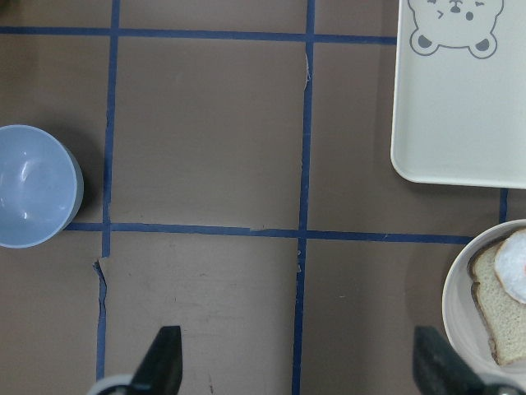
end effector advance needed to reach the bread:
27.3 cm
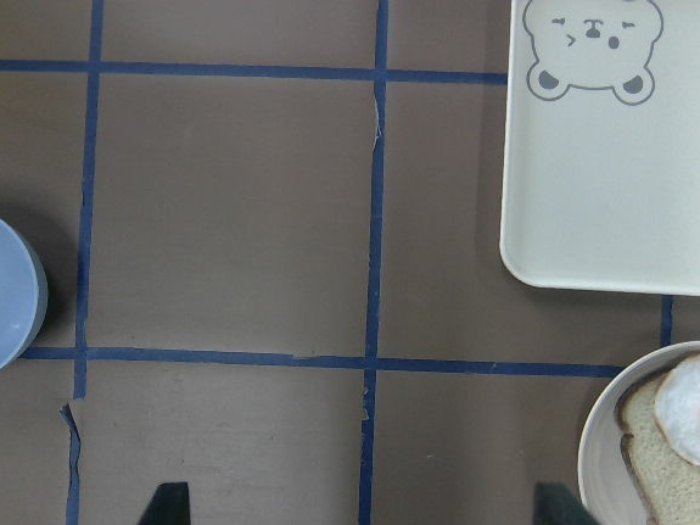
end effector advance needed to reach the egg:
27.2 cm
